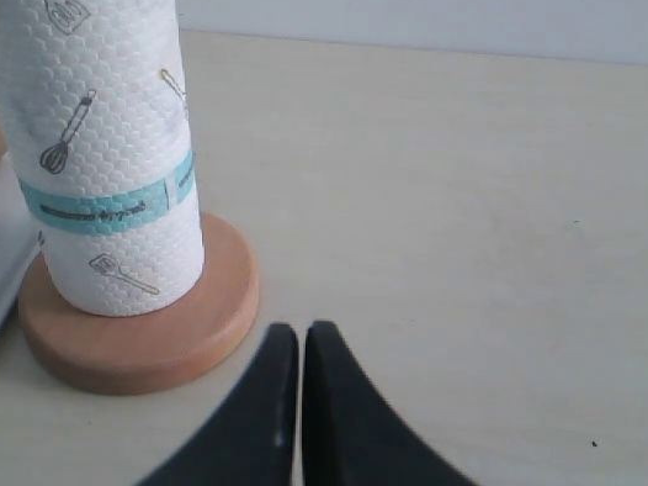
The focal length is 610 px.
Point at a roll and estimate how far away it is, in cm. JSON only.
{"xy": [69, 14], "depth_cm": 19.8}
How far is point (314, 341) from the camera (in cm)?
10.9
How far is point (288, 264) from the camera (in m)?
0.38
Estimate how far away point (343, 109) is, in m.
0.54
